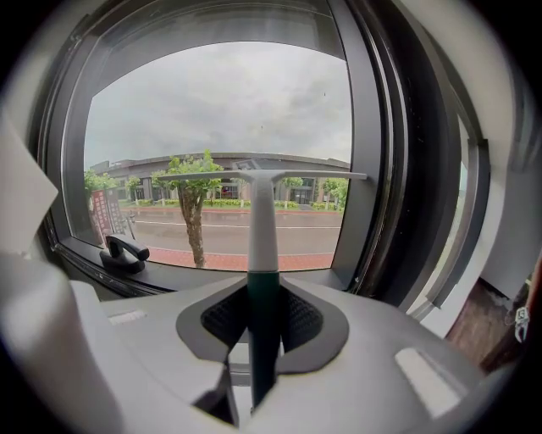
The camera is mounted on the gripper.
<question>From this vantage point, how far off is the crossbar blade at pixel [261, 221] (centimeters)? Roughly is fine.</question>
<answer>Close to 10 cm.</answer>
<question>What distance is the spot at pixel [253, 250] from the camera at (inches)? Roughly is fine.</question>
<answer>That's 4 in.</answer>
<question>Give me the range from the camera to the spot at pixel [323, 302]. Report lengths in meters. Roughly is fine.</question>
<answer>About 0.06 m.</answer>
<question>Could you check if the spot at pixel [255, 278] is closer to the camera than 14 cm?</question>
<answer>Yep</answer>
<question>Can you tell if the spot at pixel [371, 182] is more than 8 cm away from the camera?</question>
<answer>Yep</answer>
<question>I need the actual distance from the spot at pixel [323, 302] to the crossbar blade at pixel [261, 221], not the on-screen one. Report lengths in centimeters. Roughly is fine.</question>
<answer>Roughly 7 cm in a straight line.</answer>
